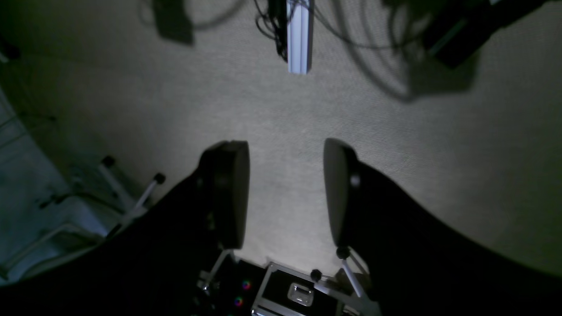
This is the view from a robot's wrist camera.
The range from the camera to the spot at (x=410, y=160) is 0.313 meters.
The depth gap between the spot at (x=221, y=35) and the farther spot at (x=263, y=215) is 0.199 meters.
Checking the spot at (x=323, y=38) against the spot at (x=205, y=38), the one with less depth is the spot at (x=323, y=38).
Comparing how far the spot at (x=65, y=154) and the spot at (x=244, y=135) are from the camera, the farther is the spot at (x=65, y=154).
